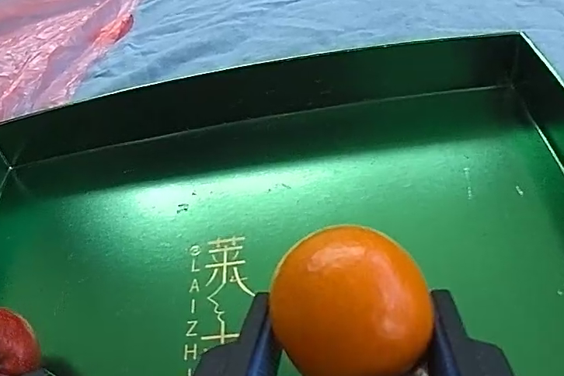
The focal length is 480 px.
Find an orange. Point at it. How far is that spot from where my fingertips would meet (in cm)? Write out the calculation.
Where the fingertips would meet: at (353, 313), depth ≈ 12.9 cm
Orange: at (349, 299), depth ≈ 9.6 cm
Forward = object depth - fingertip depth = 9.6 - 12.9 = -3.3 cm
Right of the fingertips ≈ -0.1 cm
Down from the fingertips ≈ -1.2 cm
Straight-line distance = √(forward² + right² + down²) = √((-3.3)² + (-0.1)² + (-1.2)²) = 3.5 cm
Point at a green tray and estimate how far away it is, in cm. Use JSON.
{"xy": [129, 218], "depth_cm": 19.8}
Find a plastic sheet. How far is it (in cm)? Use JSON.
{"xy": [16, 53], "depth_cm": 32.3}
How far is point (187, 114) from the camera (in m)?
0.232
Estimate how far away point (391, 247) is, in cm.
10.8
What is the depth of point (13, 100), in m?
0.244
